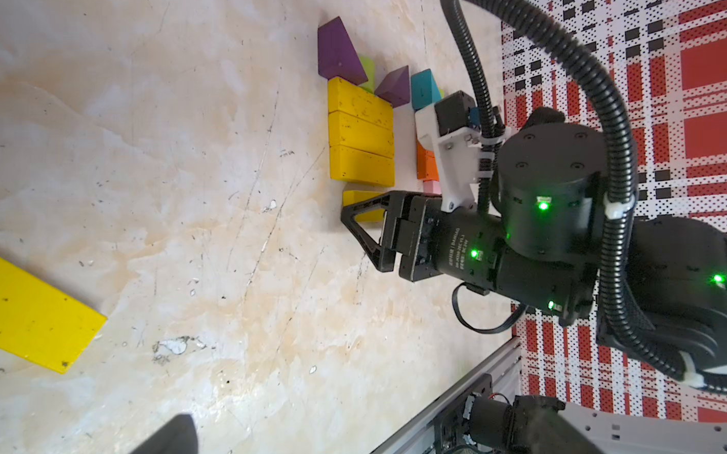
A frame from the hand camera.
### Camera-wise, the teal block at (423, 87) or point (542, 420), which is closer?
Point (542, 420).

